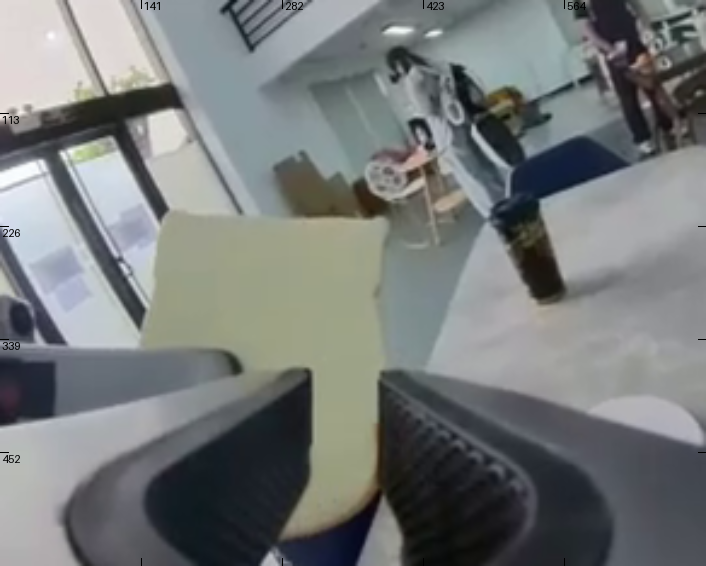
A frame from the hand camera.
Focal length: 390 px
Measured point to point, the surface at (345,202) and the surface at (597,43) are 12.0ft apart.
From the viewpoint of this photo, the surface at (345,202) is 17.2ft away.
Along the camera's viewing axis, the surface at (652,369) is 1.4ft out.
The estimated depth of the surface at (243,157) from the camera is 13.9ft.
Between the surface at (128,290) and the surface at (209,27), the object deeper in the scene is the surface at (209,27).
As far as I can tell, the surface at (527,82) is 17.0ft from the camera.
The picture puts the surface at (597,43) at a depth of 7.0ft.
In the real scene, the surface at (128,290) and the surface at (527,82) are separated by 19.6ft, point to point.
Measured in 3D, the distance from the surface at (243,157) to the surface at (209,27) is 5.9ft.
